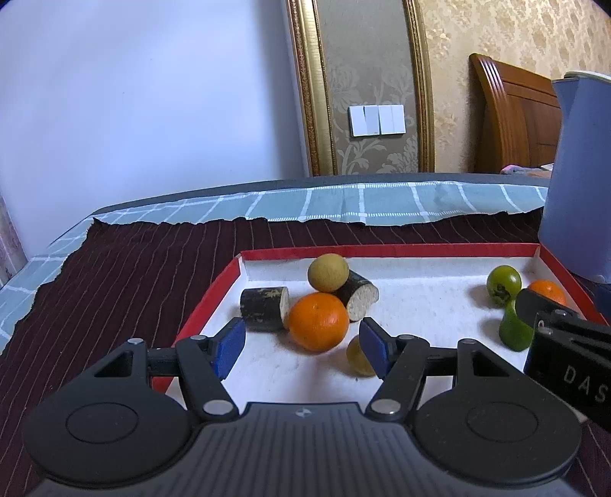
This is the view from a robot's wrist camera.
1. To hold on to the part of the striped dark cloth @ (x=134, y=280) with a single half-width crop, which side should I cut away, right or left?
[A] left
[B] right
[B]
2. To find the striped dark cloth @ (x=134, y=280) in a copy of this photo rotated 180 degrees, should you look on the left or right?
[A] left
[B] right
[B]
